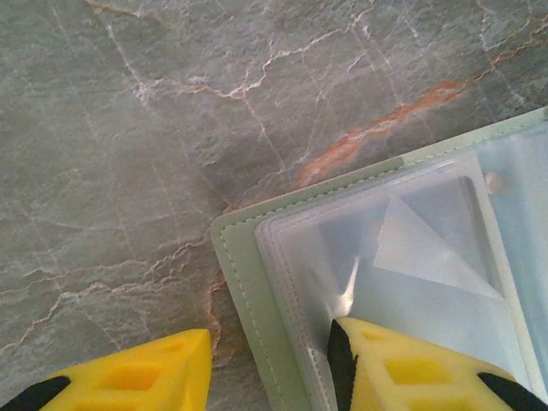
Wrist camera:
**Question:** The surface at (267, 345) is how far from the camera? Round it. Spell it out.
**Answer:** Ten centimetres

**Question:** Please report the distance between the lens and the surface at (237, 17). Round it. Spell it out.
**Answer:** Nine centimetres

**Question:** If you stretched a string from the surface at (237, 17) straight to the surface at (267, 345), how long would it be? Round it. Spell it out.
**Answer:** Nine centimetres

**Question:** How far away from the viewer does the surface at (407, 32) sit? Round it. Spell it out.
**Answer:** Ten centimetres

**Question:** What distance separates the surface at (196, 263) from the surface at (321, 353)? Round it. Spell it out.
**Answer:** Four centimetres

